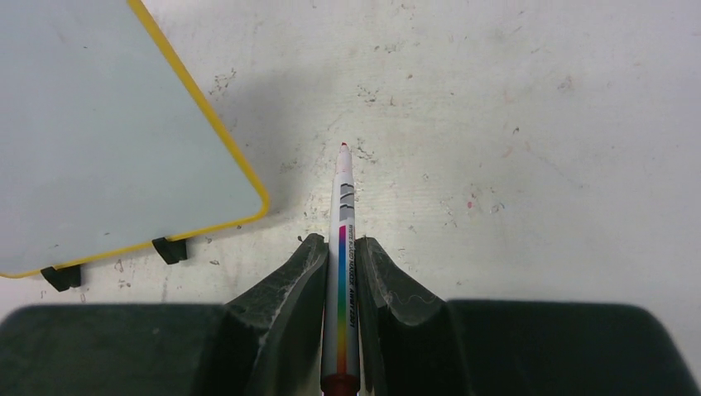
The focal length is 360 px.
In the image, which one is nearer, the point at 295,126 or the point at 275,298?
the point at 275,298

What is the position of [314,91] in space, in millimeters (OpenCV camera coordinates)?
(-36, -107, 359)

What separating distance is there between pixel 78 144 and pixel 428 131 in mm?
288

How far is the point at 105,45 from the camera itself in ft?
0.741

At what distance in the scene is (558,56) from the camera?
30.5 centimetres

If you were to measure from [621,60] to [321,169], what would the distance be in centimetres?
26.9

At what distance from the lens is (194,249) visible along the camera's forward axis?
1.212 ft

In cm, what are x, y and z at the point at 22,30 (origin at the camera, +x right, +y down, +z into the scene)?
(-20.5, -10.5, 22.1)

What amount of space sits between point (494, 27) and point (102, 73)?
317mm

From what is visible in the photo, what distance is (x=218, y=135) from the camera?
269 millimetres

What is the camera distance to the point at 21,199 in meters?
0.315

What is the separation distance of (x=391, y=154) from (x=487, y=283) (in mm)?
138

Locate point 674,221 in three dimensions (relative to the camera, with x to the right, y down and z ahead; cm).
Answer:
(24.3, 1.8, 26.7)

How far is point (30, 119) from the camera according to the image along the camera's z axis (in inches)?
10.32

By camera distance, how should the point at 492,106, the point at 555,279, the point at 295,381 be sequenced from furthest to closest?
the point at 492,106 > the point at 555,279 > the point at 295,381

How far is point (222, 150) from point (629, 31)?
344 mm

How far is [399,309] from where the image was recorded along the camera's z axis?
0.238 ft

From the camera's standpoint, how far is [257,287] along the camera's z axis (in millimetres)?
87

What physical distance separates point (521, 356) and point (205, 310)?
0.090 ft

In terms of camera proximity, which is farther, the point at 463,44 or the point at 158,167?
the point at 463,44

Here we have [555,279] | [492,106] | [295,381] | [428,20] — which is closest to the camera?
[295,381]

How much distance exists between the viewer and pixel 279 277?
94 millimetres

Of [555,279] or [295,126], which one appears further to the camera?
[295,126]
